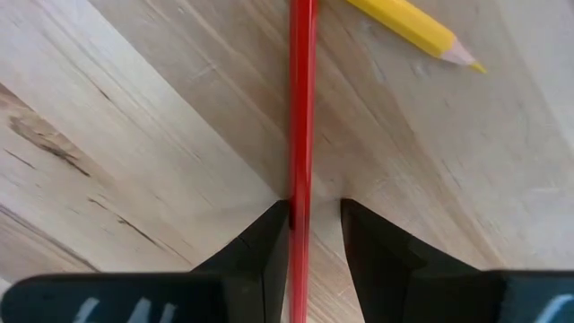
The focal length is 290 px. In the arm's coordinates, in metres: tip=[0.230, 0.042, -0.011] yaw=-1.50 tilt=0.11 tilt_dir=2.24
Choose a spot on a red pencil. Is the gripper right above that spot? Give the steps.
Red pencil: at (301, 107)
Spot straight below the gripper: (321, 211)
Gap right in the image ≈ -0.008 m
Gap up in the image ≈ 0.040 m
Image right, in the arm's axes = (cos(yaw), sin(yaw)) = (cos(-1.50), sin(-1.50)) = (0.071, -0.997)
Image up, in the arm's axes = (-sin(yaw), cos(yaw)) = (0.997, 0.071)
Move = gap right × image right + gap up × image up = -0.008 × (0.071, -0.997) + 0.040 × (0.997, 0.071) = (0.039, 0.011) m
Target = tip + move = (0.230, 0.042) + (0.039, 0.011) = (0.269, 0.053) m
Length of the move = √(0.039² + 0.011²) = 0.041 m
Lined up (within 0.02 m)? 0.041 ≥ 0.02, so no
